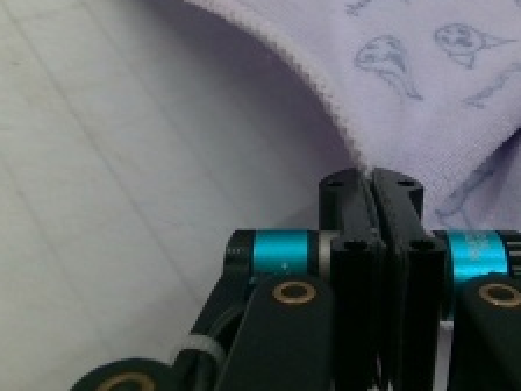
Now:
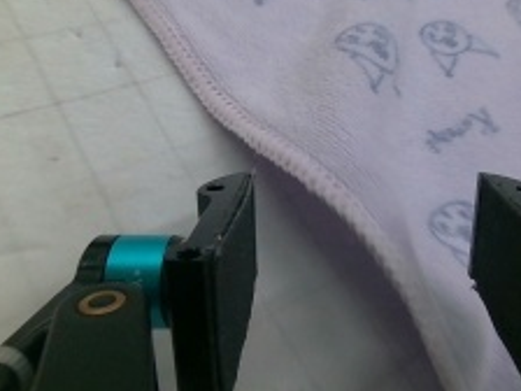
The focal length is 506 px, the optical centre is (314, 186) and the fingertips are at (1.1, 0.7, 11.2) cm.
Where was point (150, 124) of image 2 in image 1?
[98, 35]
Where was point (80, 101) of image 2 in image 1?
[35, 19]
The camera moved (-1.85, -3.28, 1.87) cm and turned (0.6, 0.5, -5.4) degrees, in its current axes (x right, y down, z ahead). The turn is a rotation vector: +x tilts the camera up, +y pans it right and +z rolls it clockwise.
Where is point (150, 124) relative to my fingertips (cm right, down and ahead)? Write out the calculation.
Same point in image 1: (98, 35)
Lens distortion: small
With the camera's turn undone = (98, 35) rotated by (-0.6, -0.5, 5.4) degrees = (108, 20)
Shift in y = 20 - 124 = -104 px
Pixels from centre = 20 - 186 = -166 px
Depth = (focal length * move down - pixels from centre * move ahead) / shift = (506 * (-3.28) - (-166) * 1.87) / (-104) = (-1659.68 - (-310.42)) / (-104) = -1349.26 / (-104) = 13.0 cm
Right of the camera = (x - centre x) * depth / focal length = (150 - 314) * 13.0 / 506 = -4.2 cm
Down from the camera = (y - centre y) * depth / focal length = (124 - 186) * 13.0 / 506 = -1.6 cm
Offset = (right, down, depth) - fingertips = (-4.2, -1.6, 13.0) - (1.1, 0.7, 11.2) = (-5.3, -2.3, 1.8) cm
Between the fingers? no
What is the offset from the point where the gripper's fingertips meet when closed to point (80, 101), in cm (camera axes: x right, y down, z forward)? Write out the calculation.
Same point in image 1: (35, 19)
Lens distortion: small
With the camera's turn undone = (35, 19) rotated by (-0.6, -0.5, 5.4) degrees = (47, -2)
Shift in y = -2 - 101 = -103 px
Pixels from centre = -2 - 186 = -188 px
Depth = (focal length * move down - pixels from centre * move ahead) / shift = (506 * (-3.28) - (-188) * 1.87) / (-103) = (-1659.68 - (-351.56)) / (-103) = -1308.12 / (-103) = 12.7 cm
Right of the camera = (x - centre x) * depth / focal length = (80 - 314) * 12.7 / 506 = -5.9 cm
Down from the camera = (y - centre y) * depth / focal length = (101 - 186) * 12.7 / 506 = -2.1 cm
Offset = (right, down, depth) - fingertips = (-5.9, -2.1, 12.7) - (1.1, 0.7, 11.2) = (-7.0, -2.8, 1.5) cm
Between the fingers? no
